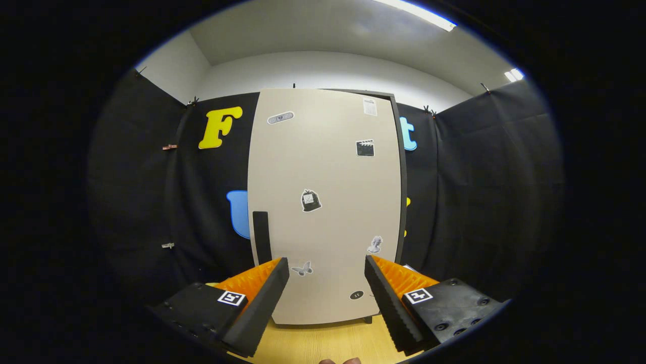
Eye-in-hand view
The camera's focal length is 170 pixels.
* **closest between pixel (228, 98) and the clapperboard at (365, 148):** The clapperboard at (365, 148)
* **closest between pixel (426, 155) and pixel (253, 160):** Pixel (253, 160)
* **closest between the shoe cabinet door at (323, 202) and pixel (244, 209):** The shoe cabinet door at (323, 202)
